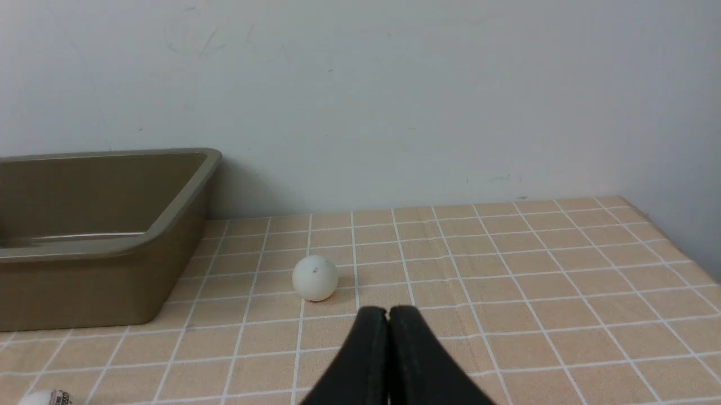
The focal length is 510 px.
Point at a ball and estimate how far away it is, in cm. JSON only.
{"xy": [314, 271], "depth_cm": 42.4}
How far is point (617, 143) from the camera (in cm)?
58.2
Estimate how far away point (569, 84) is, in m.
0.55
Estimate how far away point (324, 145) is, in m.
0.57
